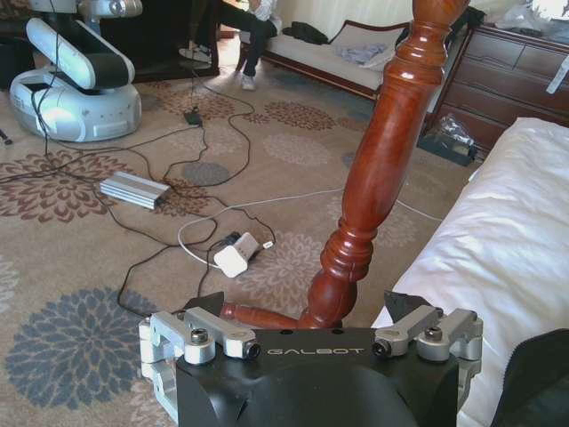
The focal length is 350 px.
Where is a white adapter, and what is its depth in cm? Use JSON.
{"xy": [232, 258], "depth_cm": 121.1}
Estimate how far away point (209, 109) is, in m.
2.507
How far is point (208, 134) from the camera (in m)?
2.175
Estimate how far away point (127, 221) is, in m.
1.382
